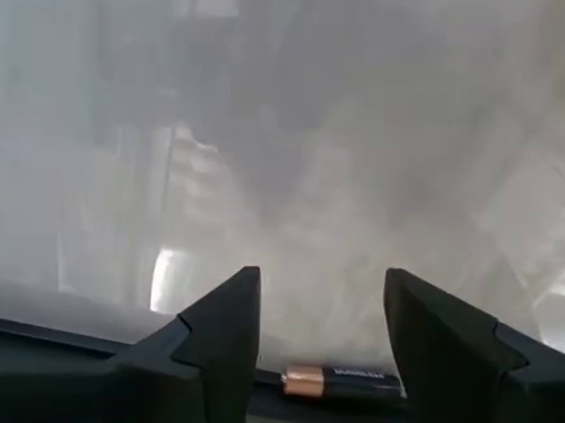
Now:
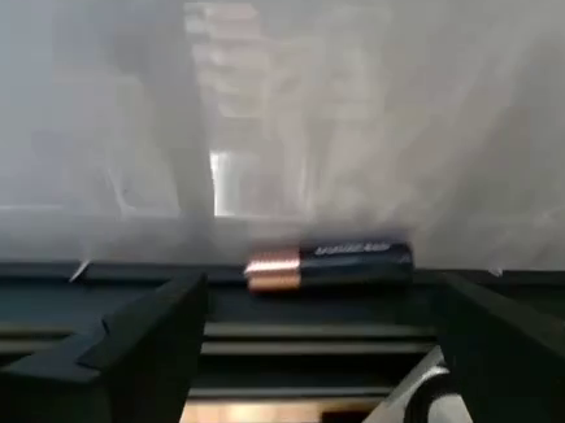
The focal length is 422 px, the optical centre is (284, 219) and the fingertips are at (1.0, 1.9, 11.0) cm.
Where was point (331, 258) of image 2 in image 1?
[347, 377]
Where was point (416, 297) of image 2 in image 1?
[398, 418]
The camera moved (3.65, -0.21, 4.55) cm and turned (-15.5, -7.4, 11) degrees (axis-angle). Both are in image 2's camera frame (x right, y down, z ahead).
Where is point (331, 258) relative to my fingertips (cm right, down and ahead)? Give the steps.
In image 1: (347, 377)
Lens distortion: small
Corrected for the turn = (347, 377) rotated by (15.5, 7.4, -11) degrees = (417, 240)
Parallax in x = 417 - 331 = 86 px
Pixels from centre = 417 - 284 = 133 px
Depth = (focal length * move right - pixels from centre * move ahead) / parallax = (422 * 3.65 - 133 * 4.55) / 86 = (1540.3 - 605.15) / 86 = 935.15 / 86 = 10.9 cm
Right of the camera = (x - centre x) * depth / focal length = (331 - 284) * 10.9 / 422 = 1.2 cm
Down from the camera = (y - centre y) * depth / focal length = (258 - 219) * 10.9 / 422 = 1.0 cm
Offset = (right, down, depth) - fingertips = (1.2, 1.0, 10.9) - (1.0, 1.9, 11.0) = (0.2, -0.9, -0.1) cm
Would the fingertips close on that exact spot? yes
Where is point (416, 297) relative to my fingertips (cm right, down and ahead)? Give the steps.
In image 1: (398, 418)
Lens distortion: small
Corrected for the turn = (398, 418) rotated by (15.5, 7.4, -11) degrees = (472, 269)
Parallax in x = 472 - 416 = 56 px
Pixels from centre = 472 - 284 = 188 px
Depth = (focal length * move right - pixels from centre * move ahead) / parallax = (422 * 3.65 - 188 * 4.55) / 56 = (1540.3 - 855.4) / 56 = 684.9 / 56 = 12.2 cm
Right of the camera = (x - centre x) * depth / focal length = (416 - 284) * 12.2 / 422 = 3.8 cm
Down from the camera = (y - centre y) * depth / focal length = (297 - 219) * 12.2 / 422 = 2.3 cm
Offset = (right, down, depth) - fingertips = (3.8, 2.3, 12.2) - (1.0, 1.9, 11.0) = (2.8, 0.4, 1.2) cm
Would the fingertips close on that exact spot? maybe
